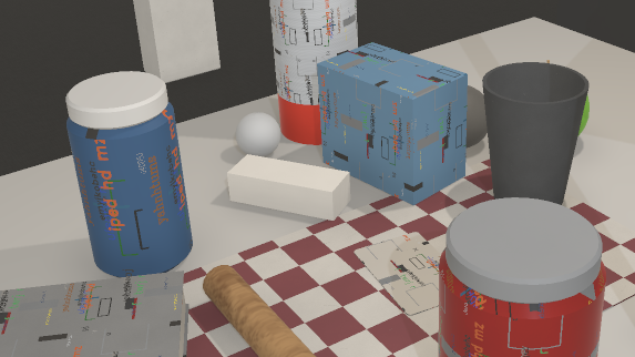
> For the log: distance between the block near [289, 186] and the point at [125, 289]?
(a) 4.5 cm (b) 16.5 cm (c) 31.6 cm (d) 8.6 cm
b
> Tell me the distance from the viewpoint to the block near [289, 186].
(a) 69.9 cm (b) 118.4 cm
a
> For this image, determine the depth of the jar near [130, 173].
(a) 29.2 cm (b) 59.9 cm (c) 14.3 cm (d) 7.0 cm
b
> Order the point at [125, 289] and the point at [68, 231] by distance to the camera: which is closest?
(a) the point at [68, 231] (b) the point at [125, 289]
b
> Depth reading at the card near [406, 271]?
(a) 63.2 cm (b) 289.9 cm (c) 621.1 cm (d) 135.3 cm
a
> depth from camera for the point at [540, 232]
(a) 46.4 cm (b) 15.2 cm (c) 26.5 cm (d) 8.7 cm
a
